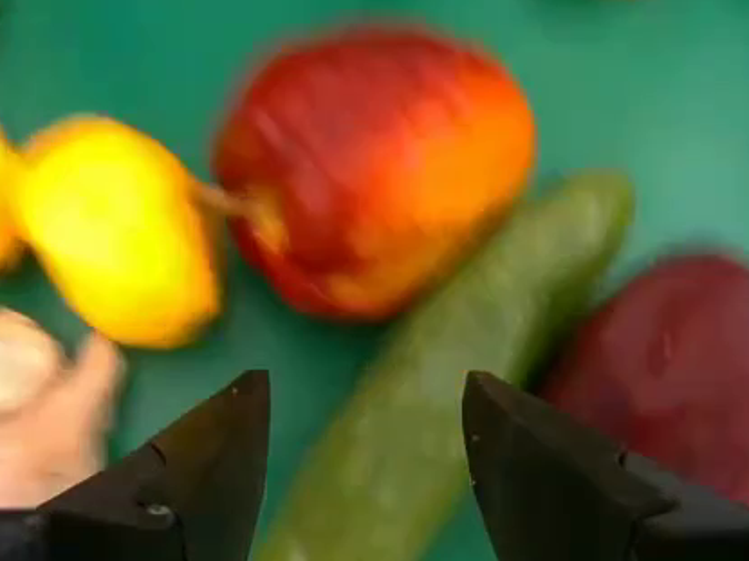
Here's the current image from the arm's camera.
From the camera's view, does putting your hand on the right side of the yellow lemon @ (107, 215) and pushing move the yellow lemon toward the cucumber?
no

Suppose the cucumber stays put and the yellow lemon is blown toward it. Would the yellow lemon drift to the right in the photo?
yes

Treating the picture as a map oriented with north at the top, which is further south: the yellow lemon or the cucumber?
the cucumber

